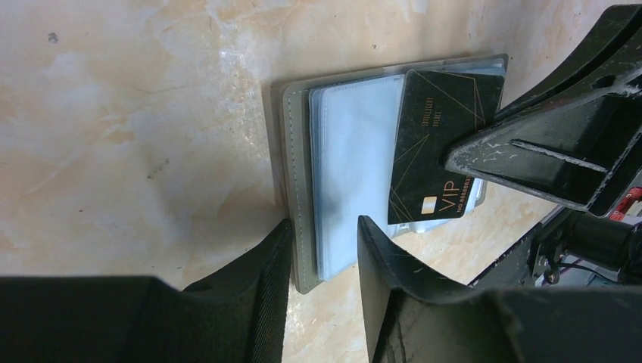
Measured at the fingertips, my distance to the black credit card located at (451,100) is 9.1 cm.
